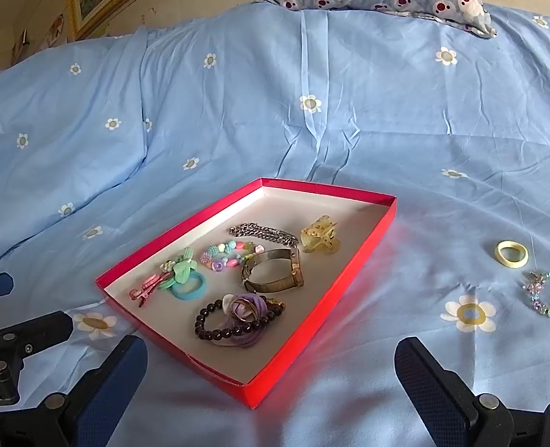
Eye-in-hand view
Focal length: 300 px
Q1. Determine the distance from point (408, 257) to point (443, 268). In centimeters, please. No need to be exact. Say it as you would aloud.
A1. four centimetres

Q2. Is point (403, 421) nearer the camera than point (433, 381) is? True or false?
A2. false

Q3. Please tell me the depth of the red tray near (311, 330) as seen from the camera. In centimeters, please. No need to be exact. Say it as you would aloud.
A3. nineteen centimetres

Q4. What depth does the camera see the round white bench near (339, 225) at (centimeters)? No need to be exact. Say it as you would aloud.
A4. not in the image

